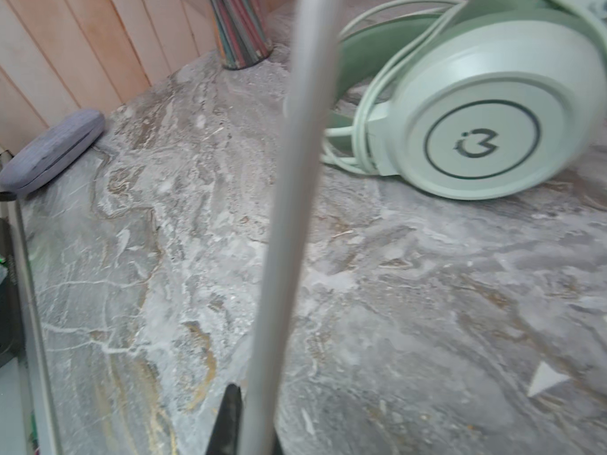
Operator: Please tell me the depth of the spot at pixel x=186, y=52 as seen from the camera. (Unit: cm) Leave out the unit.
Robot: 57
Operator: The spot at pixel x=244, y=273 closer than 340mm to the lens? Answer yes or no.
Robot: Yes.
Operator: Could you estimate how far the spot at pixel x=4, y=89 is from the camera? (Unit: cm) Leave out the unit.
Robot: 39
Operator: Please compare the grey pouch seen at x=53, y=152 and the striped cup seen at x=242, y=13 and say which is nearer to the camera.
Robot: grey pouch
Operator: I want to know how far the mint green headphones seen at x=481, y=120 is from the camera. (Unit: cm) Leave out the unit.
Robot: 18
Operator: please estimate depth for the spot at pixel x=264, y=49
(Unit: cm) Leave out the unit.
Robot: 44
